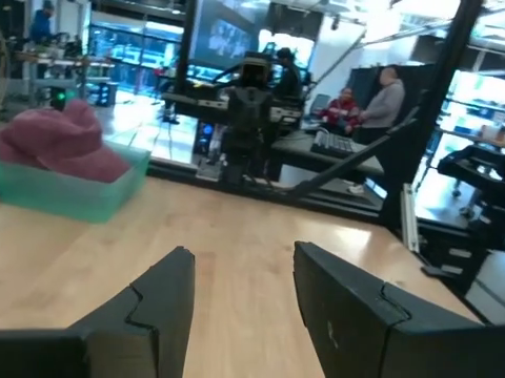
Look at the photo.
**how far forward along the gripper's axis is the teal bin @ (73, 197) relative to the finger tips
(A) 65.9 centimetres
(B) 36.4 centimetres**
B

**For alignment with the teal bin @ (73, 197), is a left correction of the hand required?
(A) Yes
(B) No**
A

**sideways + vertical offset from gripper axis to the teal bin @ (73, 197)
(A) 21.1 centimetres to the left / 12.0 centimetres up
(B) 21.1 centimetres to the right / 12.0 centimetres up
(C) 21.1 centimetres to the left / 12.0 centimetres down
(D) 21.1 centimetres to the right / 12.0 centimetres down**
C

